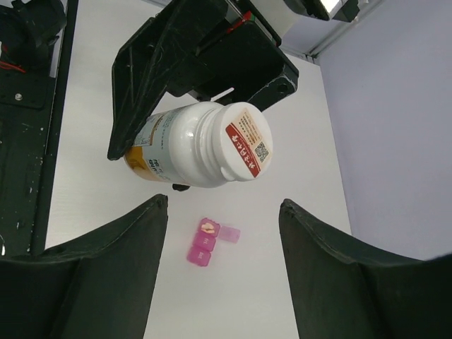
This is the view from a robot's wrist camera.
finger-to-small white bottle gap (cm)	3.4
